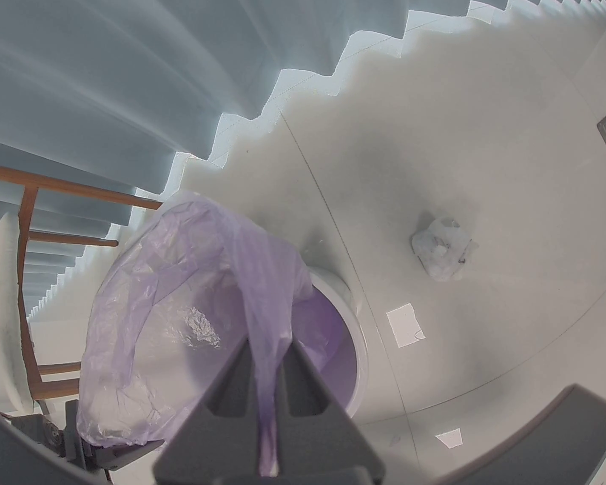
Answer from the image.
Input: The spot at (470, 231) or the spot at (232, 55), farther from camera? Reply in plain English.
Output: The spot at (470, 231) is the more distant one.
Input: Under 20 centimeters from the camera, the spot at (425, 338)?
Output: No
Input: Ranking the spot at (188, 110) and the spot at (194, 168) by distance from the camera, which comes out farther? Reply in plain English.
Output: Farther: the spot at (194, 168)
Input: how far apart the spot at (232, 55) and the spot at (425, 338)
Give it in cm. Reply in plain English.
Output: I get 64.3 centimeters.
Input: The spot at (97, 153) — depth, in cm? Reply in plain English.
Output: The spot at (97, 153) sits about 35.0 centimeters away.
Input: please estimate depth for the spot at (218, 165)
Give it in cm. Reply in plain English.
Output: The camera is 54.2 centimeters from the spot at (218, 165).
